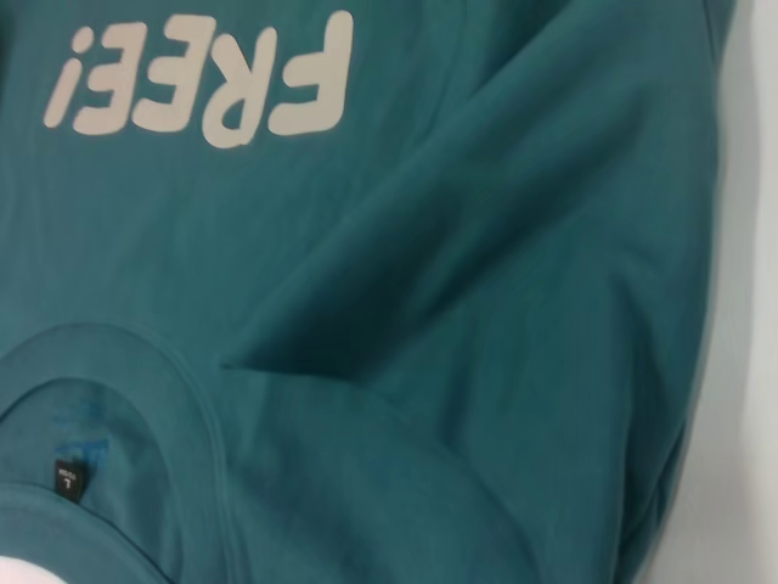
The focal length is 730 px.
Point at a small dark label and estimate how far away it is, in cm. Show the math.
Pixel: (71, 477)
Opposite edges: (65, 498), (72, 462)
Apparent span = √((72 - 65)² + (498 - 462)²) = 37 px
Real span ≈ 1.5 cm
Depth = focal length × real span / apparent span = 730 × 1.5 / 37 = 29.6 cm
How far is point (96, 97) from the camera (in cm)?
35.1
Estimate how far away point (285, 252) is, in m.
0.277
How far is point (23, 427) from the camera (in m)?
0.329
